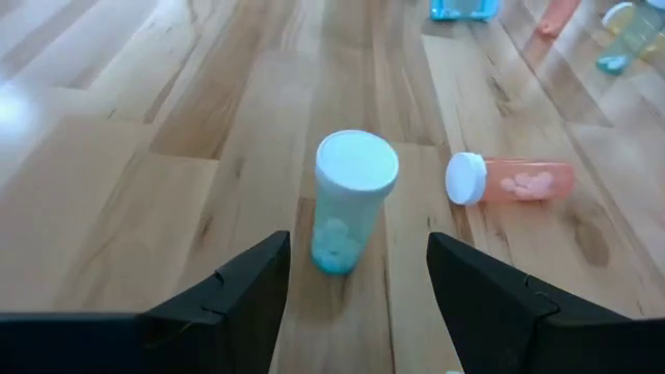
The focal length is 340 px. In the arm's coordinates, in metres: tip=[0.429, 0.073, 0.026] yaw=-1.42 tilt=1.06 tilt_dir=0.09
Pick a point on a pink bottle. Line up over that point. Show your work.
Pink bottle: at (510, 179)
Going straight down, the gripper lands at: (349, 299)
Offset right in the image: about 0.084 m
Offset up in the image: about 0.061 m
Image right, in the arm's axes = (cos(yaw), sin(yaw)) = (cos(-1.42), sin(-1.42)) = (0.150, -0.989)
Image up, in the arm's axes = (-sin(yaw), cos(yaw)) = (0.989, 0.150)
Move = offset right * image right + offset up * image up = 0.084 * (0.150, -0.989) + 0.061 * (0.989, 0.150) = (0.073, -0.074) m
Target = tip + move = (0.429, 0.073) + (0.073, -0.074) = (0.502, -0.001) m
Distance to move = sqrt(0.073^2 + (-0.074)^2) = 0.104 m
Lined up before the move (within 0.02 m)? 0.104 >= 0.02, so no
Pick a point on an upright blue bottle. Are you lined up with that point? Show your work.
Upright blue bottle: at (348, 203)
Going straight down, the gripper lands at: (349, 299)
Offset right in the image: about -0.007 m
Offset up in the image: about 0.008 m
Image right, in the arm's axes = (cos(yaw), sin(yaw)) = (cos(-1.42), sin(-1.42)) = (0.150, -0.989)
Image up, in the arm's axes = (-sin(yaw), cos(yaw)) = (0.989, 0.150)
Move = offset right * image right + offset up * image up = -0.007 * (0.150, -0.989) + 0.008 * (0.989, 0.150) = (0.007, 0.008) m
Target = tip + move = (0.429, 0.073) + (0.007, 0.008) = (0.436, 0.081) m
Distance to move = sqrt(0.007^2 + 0.008^2) = 0.011 m
Lined up (within 0.02 m)? 0.011 < 0.02, so yes
